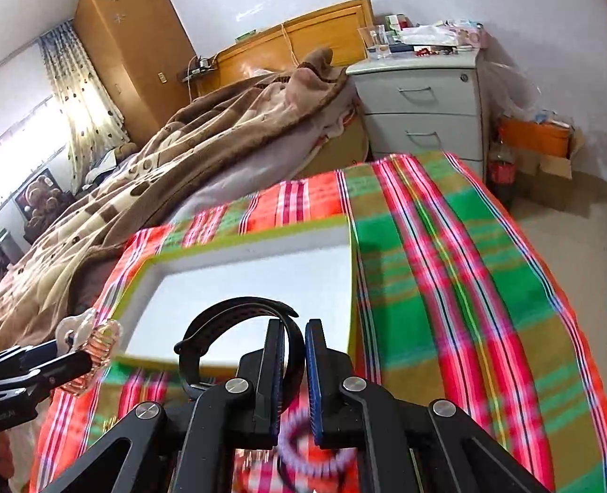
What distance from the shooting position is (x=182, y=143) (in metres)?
1.041

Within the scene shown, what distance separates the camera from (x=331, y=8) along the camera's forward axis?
37.70 inches

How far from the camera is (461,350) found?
0.575 feet

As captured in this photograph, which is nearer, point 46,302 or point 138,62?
point 46,302

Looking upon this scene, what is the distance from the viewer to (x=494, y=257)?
0.719 feet

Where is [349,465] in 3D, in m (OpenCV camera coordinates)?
(0.031, 0.137, 0.143)

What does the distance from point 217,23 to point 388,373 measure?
2.146 metres

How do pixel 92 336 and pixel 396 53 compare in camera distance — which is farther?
pixel 396 53

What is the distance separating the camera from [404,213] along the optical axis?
30.3 cm

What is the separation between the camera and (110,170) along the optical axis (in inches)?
76.65

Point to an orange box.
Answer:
(534, 137)

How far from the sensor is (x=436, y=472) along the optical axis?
0.046 metres

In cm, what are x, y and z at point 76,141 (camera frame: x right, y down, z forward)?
(-191.8, -92.0, 179.3)

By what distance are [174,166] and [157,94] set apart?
4.966 ft

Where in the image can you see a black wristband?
(228, 331)

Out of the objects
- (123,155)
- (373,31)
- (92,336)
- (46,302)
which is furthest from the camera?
(123,155)

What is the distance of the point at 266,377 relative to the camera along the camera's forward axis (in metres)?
0.079

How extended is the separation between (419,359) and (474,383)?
0.045 m

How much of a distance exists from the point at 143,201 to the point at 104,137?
7.150 feet
